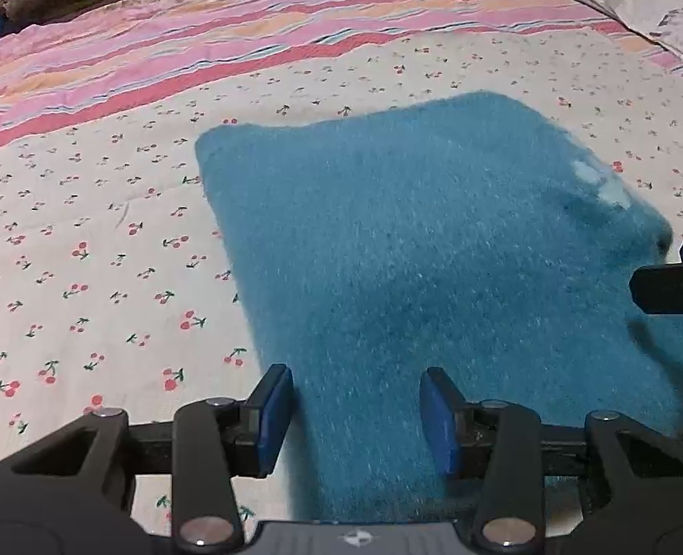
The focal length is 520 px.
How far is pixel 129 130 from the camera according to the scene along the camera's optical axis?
0.47 meters

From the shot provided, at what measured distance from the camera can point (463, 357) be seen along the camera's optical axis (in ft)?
0.58

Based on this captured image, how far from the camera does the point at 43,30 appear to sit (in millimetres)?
891

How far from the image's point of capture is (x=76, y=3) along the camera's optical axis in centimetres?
126.6

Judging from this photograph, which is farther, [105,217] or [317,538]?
[105,217]

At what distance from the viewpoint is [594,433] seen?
87 mm

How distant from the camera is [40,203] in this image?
0.39m

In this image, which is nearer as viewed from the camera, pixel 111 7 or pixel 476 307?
pixel 476 307

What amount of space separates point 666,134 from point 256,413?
0.51 m

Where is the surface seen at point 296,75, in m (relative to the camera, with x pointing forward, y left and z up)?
(0.537, 0.051, 0.222)

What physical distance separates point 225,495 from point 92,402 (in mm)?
214

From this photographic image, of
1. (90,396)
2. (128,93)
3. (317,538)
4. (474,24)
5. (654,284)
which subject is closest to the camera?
(317,538)

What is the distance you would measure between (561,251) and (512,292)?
0.119 ft

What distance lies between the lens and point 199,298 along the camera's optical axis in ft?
0.99

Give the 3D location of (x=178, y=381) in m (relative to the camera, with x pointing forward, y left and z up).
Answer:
(0.259, 0.086, -0.055)

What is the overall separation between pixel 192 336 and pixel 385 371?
0.482 ft

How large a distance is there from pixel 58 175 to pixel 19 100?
277 mm

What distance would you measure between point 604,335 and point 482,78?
1.395 ft

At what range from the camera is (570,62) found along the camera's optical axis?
574mm

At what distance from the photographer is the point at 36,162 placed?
44.2 centimetres

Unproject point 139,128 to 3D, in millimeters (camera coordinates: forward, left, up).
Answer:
(470, 202, 147)

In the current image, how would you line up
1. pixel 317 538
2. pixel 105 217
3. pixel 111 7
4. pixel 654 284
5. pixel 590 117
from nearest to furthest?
pixel 317 538
pixel 654 284
pixel 105 217
pixel 590 117
pixel 111 7

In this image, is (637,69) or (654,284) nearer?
(654,284)
